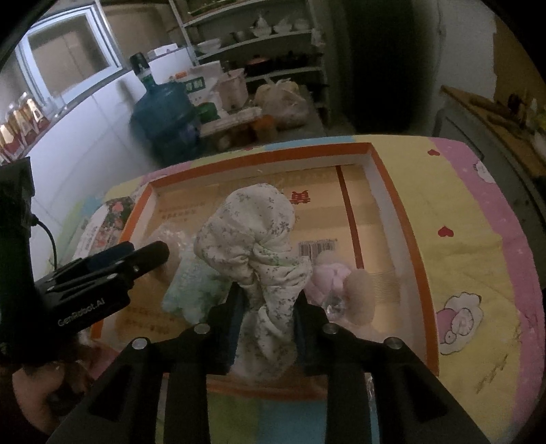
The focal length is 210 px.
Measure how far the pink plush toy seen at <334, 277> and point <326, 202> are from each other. ~9.5 cm
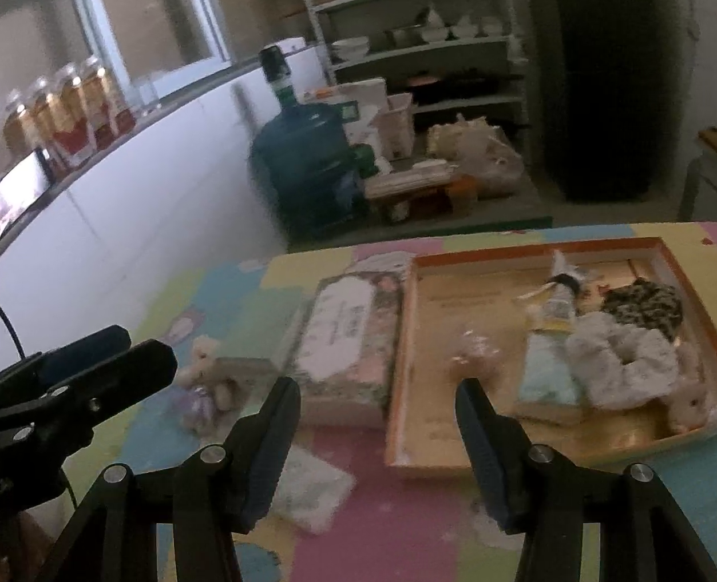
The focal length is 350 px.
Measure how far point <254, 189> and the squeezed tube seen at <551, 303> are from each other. ~86.8 cm
